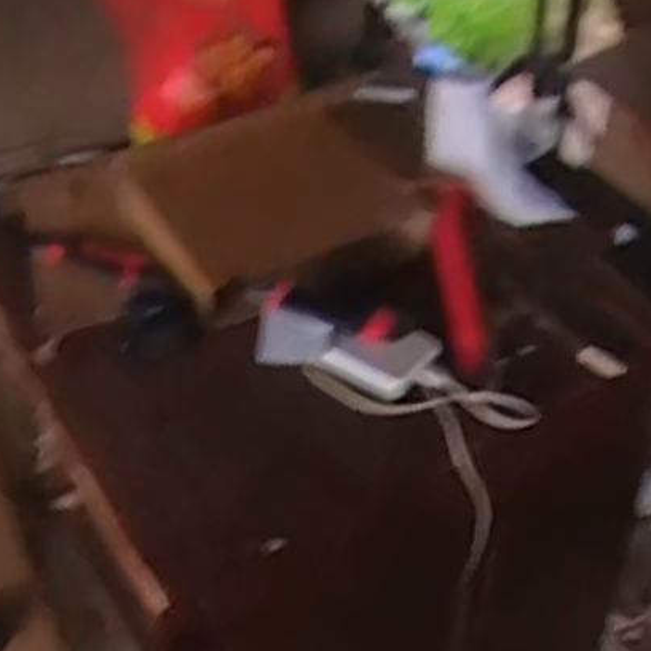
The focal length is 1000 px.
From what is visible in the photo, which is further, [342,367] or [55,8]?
[55,8]

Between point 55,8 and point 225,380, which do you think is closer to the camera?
point 225,380

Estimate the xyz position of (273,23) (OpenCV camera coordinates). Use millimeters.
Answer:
(-69, -399, 1304)

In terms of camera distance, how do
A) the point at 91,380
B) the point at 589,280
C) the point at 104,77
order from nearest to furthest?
the point at 91,380
the point at 589,280
the point at 104,77

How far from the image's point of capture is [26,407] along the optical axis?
1.034 m

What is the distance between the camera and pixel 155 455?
0.939 meters

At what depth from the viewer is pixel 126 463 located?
3.073ft

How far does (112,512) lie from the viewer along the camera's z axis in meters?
0.875

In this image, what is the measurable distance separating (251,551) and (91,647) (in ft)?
0.533

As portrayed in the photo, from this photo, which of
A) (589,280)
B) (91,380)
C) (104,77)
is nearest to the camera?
(91,380)

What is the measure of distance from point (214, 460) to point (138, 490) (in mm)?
75

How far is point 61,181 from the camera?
4.113ft

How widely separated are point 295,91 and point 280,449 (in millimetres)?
602

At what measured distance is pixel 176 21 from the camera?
1.217 metres

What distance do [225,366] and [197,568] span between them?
19.0cm

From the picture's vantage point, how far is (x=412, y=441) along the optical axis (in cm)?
97.1

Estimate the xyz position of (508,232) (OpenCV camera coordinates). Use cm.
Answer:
(21.6, -11.0, 117.7)

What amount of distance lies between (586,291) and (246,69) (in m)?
0.540

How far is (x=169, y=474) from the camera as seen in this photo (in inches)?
37.02

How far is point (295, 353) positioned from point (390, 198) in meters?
0.273

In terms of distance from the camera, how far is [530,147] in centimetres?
145.2

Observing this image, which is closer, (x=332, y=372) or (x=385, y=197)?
(x=332, y=372)

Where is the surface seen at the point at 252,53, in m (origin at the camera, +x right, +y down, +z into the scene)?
(-0.096, -0.360, 1.311)
